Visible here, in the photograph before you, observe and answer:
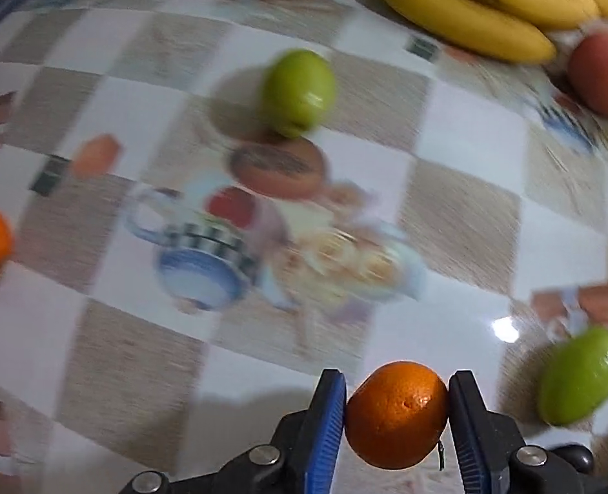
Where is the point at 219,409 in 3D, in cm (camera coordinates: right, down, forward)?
(-3.8, 6.7, 15.7)

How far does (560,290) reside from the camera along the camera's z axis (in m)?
0.181

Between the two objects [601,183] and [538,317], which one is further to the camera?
[601,183]

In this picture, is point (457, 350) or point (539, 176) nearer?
point (457, 350)

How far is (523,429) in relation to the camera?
155 mm

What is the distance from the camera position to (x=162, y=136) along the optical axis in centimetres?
20.4

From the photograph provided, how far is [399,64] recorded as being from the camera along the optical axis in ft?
0.750

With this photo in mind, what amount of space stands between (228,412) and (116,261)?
89 millimetres

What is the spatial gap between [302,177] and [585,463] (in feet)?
0.640

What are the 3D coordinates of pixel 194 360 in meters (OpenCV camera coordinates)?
(-0.049, 0.048, 0.164)

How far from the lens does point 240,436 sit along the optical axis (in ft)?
0.503

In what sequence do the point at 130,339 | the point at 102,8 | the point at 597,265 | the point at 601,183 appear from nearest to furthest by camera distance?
1. the point at 130,339
2. the point at 597,265
3. the point at 601,183
4. the point at 102,8

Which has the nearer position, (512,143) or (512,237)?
(512,237)

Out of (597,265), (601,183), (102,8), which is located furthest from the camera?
(102,8)

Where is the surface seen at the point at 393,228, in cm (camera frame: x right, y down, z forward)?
(4.3, -0.9, 19.0)

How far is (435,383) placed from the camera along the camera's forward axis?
11.0 cm

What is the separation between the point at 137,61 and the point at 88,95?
1.46 inches

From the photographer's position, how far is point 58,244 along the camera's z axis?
0.591 ft

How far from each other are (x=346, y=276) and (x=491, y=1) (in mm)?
212

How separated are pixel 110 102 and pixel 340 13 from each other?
16.4cm

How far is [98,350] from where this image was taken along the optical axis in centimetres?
16.3

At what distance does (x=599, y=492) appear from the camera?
51mm

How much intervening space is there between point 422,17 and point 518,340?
0.719 feet
